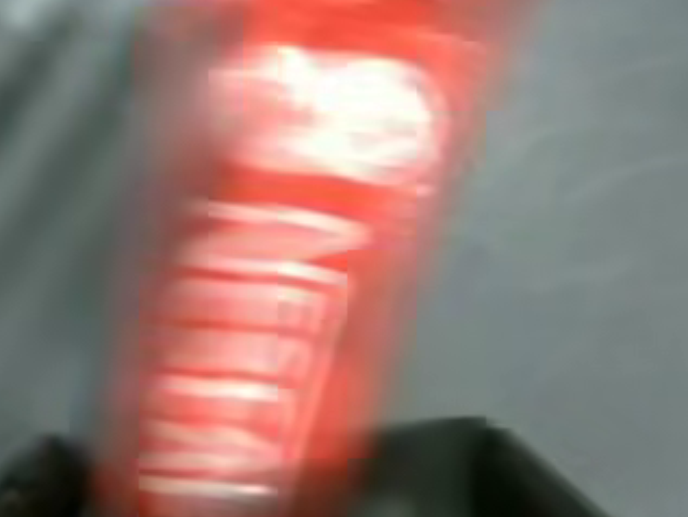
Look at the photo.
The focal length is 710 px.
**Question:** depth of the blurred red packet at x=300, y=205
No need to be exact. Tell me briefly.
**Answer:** The camera sees the blurred red packet at x=300, y=205 at a depth of 0.08m.

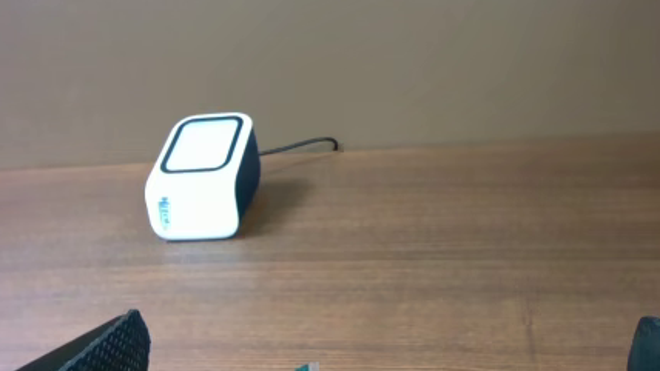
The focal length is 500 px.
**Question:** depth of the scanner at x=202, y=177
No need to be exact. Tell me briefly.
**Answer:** The camera sees the scanner at x=202, y=177 at a depth of 0.49m.

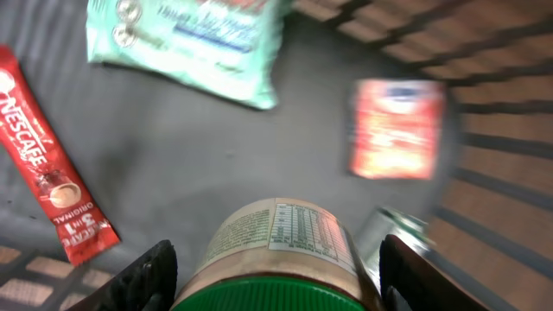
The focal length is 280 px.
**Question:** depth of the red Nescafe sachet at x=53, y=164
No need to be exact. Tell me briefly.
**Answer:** The camera sees the red Nescafe sachet at x=53, y=164 at a depth of 0.19m.

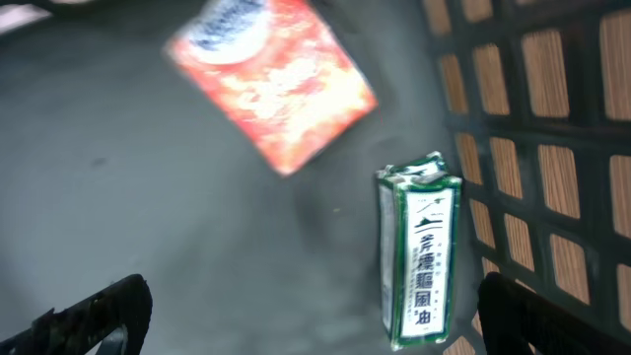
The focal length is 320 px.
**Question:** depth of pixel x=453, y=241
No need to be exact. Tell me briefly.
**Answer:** The camera sees pixel x=453, y=241 at a depth of 0.16m.

